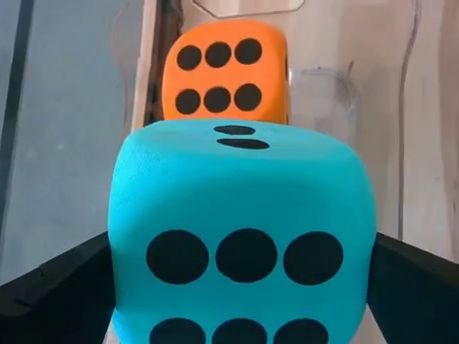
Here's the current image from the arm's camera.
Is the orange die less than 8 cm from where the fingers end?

No

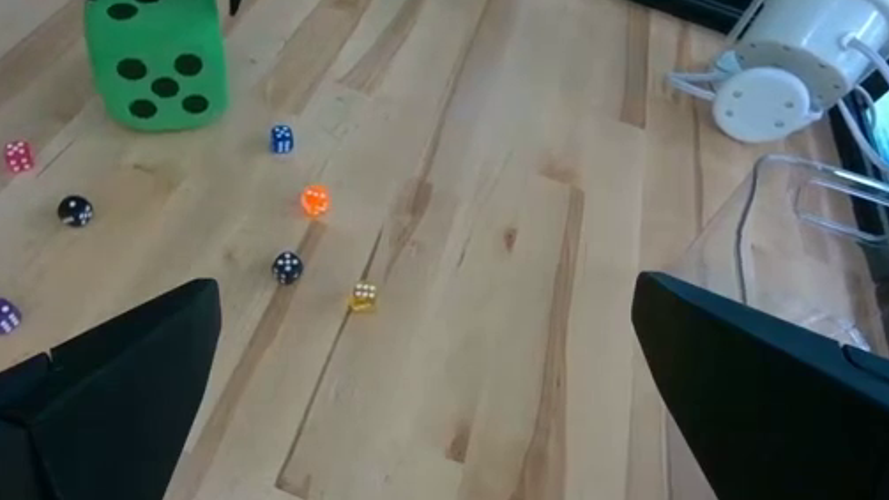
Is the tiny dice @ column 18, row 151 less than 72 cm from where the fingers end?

Yes

